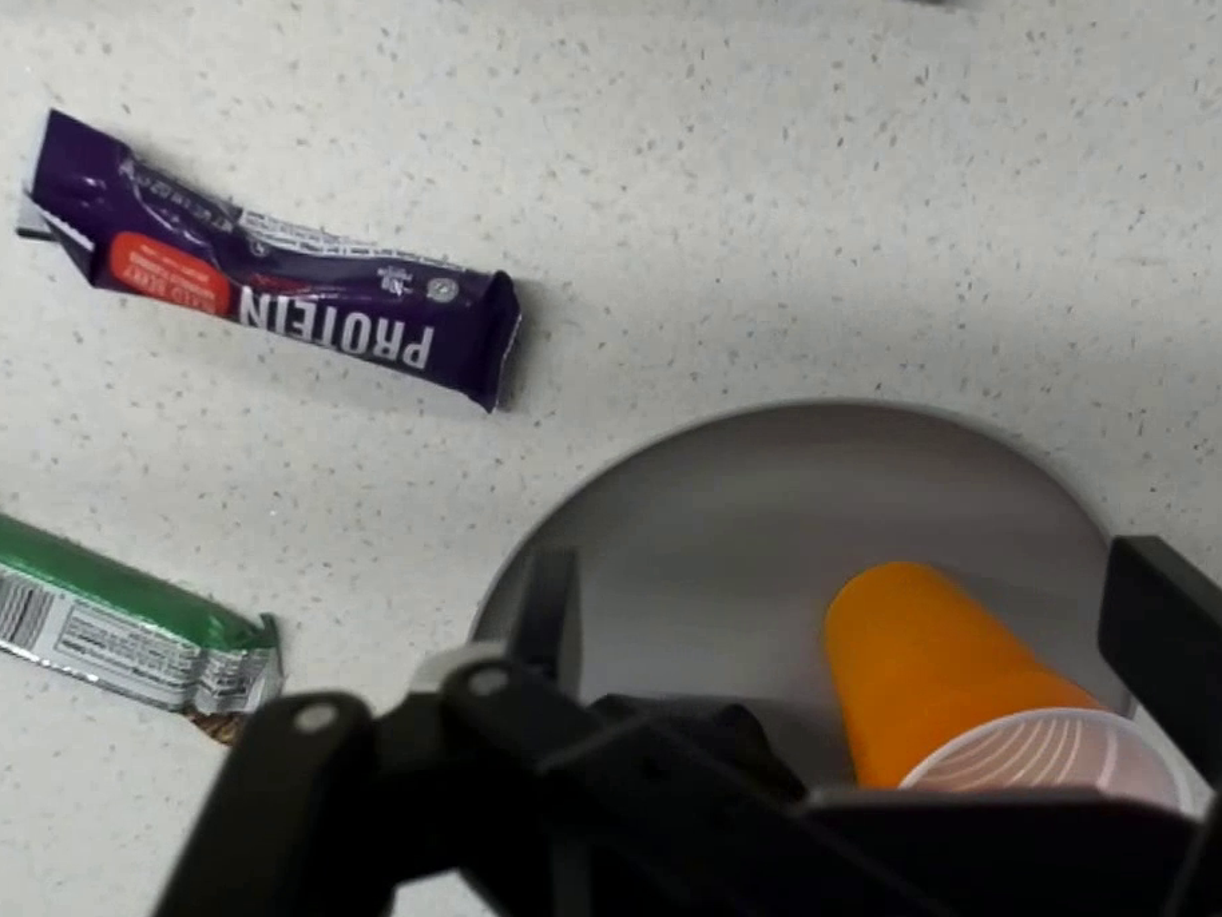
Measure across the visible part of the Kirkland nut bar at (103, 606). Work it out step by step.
Real span ~ 4.1 cm
Edge pixels: (73, 674), (123, 564)
Apparent span = sqrt((123 - 73)**2 + (674 - 564)**2) = 121 px
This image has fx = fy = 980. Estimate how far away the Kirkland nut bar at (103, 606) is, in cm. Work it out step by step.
Depth = focal length * real span / apparent span = 980 * 4.1 / 121 = 33.2 cm
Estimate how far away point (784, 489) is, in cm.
35.5
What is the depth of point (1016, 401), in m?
0.348
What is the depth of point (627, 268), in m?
0.322
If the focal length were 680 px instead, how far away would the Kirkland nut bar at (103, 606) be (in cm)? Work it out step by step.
Depth = focal length * real span / apparent span = 680 * 4.1 / 121 = 23.0 cm
